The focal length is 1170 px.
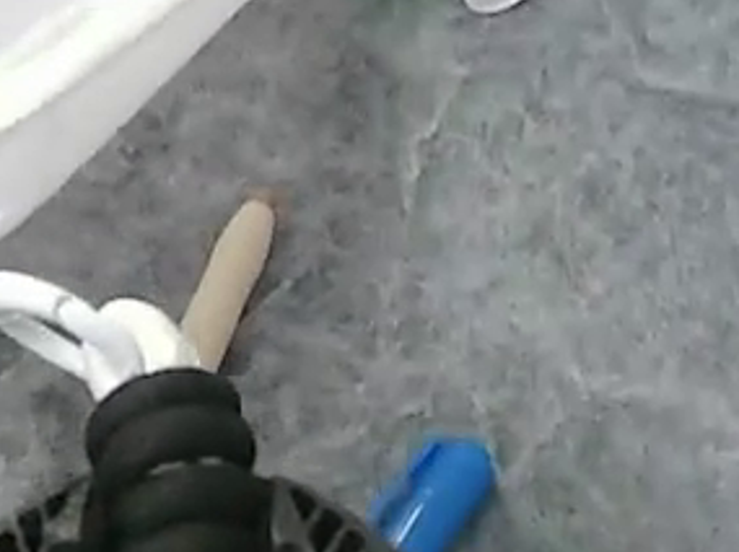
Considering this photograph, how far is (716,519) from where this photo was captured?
0.769ft

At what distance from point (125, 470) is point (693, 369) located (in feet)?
0.521

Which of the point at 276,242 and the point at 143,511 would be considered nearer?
the point at 143,511

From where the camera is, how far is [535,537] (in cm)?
22.9

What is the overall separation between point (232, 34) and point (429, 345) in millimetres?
90

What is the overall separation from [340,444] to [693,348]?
77 mm

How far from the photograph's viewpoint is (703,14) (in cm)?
29.4

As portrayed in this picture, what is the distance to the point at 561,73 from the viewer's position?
28.1 centimetres

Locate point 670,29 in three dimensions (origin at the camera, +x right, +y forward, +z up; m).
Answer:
(0.072, 0.291, 0.059)

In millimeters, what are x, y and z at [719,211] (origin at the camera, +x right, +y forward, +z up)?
(77, 268, 14)

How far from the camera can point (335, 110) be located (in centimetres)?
26.9

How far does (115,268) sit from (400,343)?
0.063m

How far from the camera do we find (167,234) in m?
0.250

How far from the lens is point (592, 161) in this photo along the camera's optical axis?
271mm

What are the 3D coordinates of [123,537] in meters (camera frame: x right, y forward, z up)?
(-0.025, 0.116, -0.027)

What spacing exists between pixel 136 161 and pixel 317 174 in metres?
0.041

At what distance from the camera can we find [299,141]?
0.265 meters

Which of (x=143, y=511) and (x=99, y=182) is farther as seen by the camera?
(x=99, y=182)

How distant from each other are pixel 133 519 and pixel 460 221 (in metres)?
0.154

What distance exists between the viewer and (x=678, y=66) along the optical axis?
28.6cm
